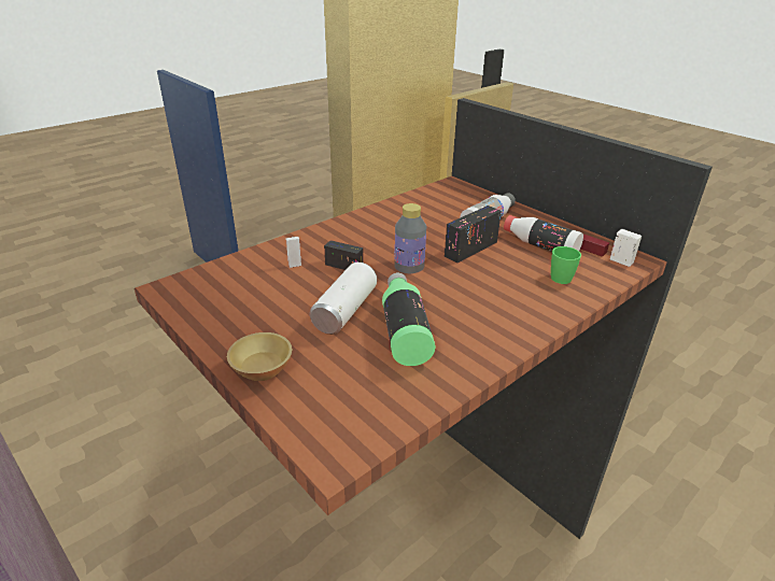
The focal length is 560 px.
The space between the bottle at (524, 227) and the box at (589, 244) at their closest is 1.2 centimeters.
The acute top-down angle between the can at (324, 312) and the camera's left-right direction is 68 deg.
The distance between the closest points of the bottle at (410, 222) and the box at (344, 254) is 5.5 centimeters.
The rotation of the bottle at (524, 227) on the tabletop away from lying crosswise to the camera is 39 deg.
